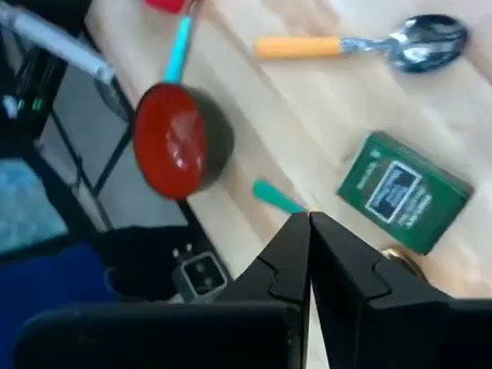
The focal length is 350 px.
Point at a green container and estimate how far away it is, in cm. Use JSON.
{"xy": [406, 194], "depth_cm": 24.9}
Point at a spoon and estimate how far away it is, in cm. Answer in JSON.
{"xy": [426, 43], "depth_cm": 24.0}
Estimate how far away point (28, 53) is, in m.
0.615
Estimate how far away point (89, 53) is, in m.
0.488
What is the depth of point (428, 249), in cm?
24.5
